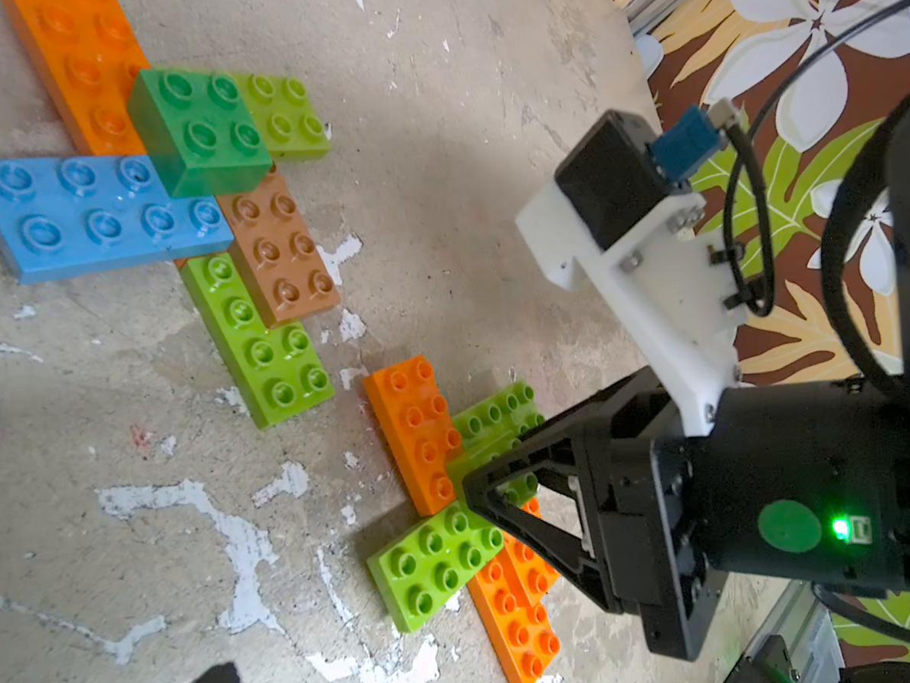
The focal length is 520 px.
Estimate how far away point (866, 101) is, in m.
0.589
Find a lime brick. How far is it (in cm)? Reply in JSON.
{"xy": [280, 376], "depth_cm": 20.0}
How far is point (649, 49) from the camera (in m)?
0.758
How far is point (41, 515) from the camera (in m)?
0.148
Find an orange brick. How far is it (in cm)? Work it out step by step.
Location: (70, 21)
Edges: (36, 67), (127, 20)
Size in pixels = sqrt((127 - 36)^2 + (67 - 20)^2) = 102 px
Physical size: about 3.4 cm
Depth = focal length * physical size / size in pixels = 520 * 3.4 / 102 = 17.3 cm
